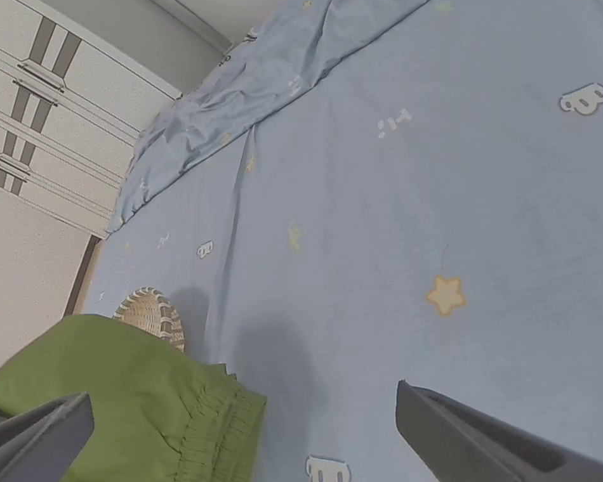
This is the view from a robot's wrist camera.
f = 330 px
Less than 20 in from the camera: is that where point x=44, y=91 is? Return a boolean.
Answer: False
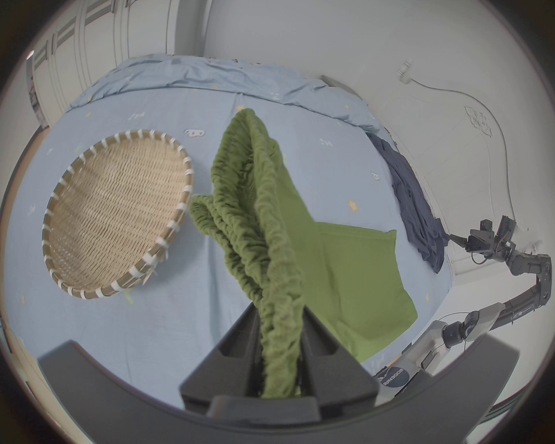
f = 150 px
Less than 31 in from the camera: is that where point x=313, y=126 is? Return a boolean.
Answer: True
